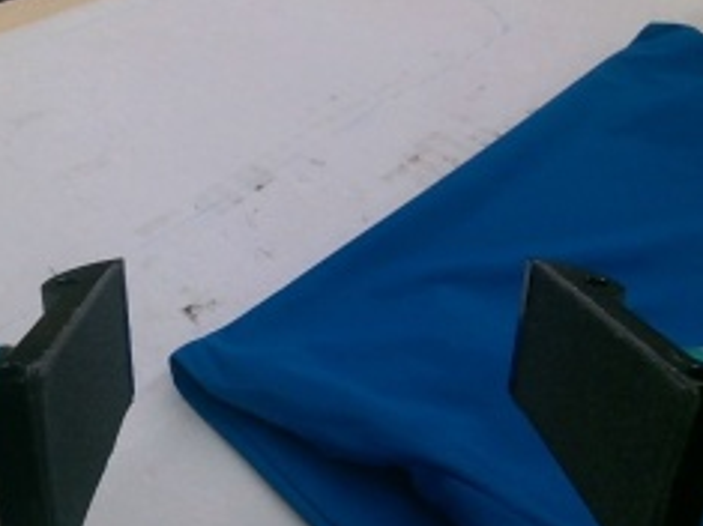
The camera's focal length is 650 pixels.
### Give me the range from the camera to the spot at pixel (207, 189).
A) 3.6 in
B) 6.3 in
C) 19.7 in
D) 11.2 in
D

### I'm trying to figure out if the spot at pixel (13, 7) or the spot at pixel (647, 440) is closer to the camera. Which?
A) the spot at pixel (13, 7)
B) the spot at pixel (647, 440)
B

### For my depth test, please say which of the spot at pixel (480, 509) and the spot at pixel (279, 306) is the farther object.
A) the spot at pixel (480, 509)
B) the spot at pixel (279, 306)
B

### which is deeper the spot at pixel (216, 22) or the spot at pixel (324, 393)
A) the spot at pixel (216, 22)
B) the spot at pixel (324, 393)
A

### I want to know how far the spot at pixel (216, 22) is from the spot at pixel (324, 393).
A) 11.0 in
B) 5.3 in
A

